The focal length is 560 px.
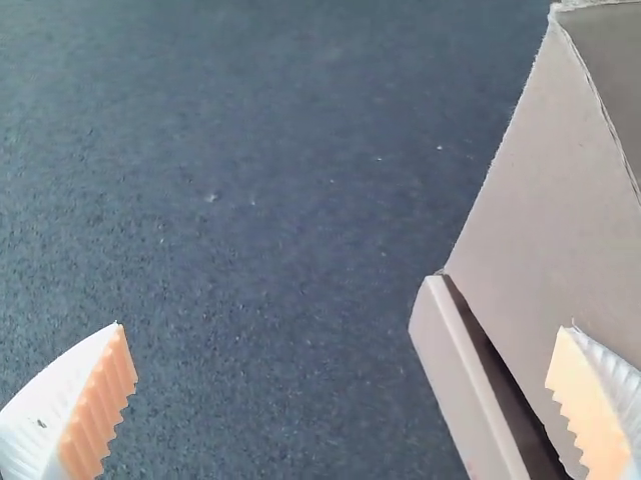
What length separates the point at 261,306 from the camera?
273mm

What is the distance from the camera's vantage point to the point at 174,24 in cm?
33.4

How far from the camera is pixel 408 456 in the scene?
0.250 metres

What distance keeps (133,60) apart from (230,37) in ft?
0.224

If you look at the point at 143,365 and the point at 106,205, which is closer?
the point at 143,365

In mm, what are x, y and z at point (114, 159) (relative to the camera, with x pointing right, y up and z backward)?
(-138, 54, -300)

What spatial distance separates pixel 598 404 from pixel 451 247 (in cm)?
18.9

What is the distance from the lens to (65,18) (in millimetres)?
343

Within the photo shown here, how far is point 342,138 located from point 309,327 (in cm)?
10.7

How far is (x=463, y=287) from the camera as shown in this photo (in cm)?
19.2

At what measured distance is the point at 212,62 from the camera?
32.2 cm

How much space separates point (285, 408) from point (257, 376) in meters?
0.021

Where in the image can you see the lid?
[541, 231]

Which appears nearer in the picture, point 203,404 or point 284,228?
point 203,404

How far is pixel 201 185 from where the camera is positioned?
294 mm

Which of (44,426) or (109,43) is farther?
(109,43)

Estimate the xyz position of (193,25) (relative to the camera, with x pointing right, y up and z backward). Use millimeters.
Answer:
(-103, 152, -333)

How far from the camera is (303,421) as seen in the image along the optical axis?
0.255 metres
